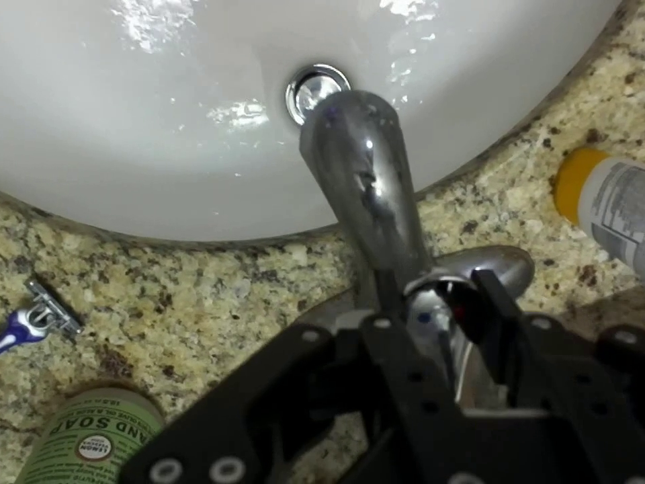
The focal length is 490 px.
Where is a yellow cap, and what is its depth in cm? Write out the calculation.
Location: (584, 158)
Opposite edges: (560, 214), (590, 148)
Apparent span = √((590 - 560)² + (214 - 148)²) = 72 px
True span ≈ 3.9 cm
Distance from the camera = focal length × true span / apparent span = 490 × 3.9 / 72 = 26.5 cm
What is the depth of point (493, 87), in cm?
26.6
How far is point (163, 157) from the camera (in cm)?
26.3
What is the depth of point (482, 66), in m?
0.26
